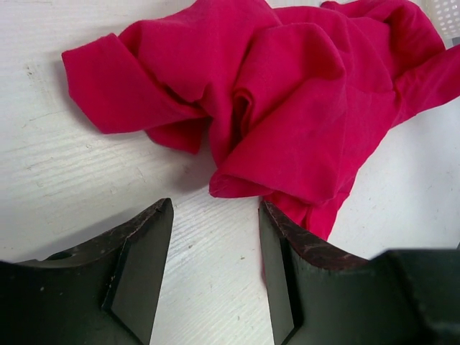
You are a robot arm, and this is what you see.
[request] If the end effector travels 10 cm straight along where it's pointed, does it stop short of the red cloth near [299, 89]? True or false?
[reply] false
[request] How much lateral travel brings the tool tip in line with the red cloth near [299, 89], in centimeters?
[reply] 5.1 cm to the right
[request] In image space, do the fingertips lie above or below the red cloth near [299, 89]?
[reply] below
